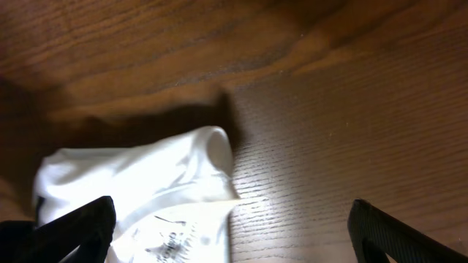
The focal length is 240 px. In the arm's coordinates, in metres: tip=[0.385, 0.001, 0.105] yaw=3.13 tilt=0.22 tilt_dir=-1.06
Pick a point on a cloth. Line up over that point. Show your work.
Cloth: at (164, 179)
Going straight down, the gripper lands at: (247, 139)
Offset right in the picture ≈ -0.059 m
Offset up in the picture ≈ -0.022 m
Picture right, in the arm's axes = (cos(yaw), sin(yaw)) = (cos(3.13), sin(3.13)) = (-1.000, 0.012)
Picture up, in the arm's axes = (-sin(yaw), cos(yaw)) = (-0.012, -1.000)
Move = offset right × picture right + offset up × picture up = -0.059 × (-1.000, 0.012) + (-0.022) × (-0.012, -1.000) = (0.059, 0.021) m
Goal = tip + move = (0.385, 0.001) + (0.059, 0.021) = (0.444, 0.022) m
Distance to move = √(0.059² + 0.021²) = 0.063 m
Lined up already (within 0.02 m)? 0.063 ≥ 0.02, so no
